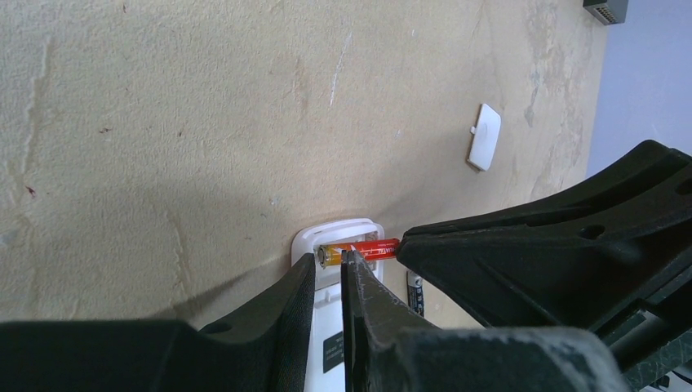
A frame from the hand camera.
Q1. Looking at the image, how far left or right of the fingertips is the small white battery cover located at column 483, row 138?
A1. 11.7 cm to the right

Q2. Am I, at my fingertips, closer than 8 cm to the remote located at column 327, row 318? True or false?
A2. true

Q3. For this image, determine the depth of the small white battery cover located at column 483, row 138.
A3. 28.5 cm

